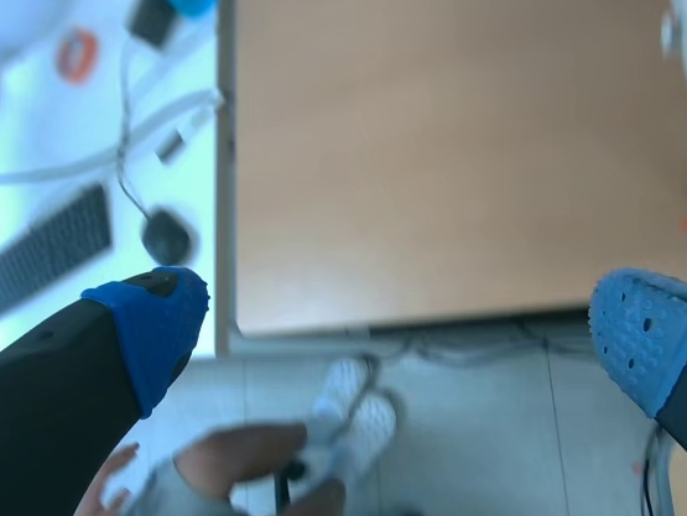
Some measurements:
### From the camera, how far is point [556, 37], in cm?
44.8 centimeters

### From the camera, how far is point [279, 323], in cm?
54.8 centimeters

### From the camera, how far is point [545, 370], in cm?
108.1 centimeters

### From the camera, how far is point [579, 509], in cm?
99.7 centimeters

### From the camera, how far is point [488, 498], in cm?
109.4 centimeters

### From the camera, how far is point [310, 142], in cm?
57.0 centimeters

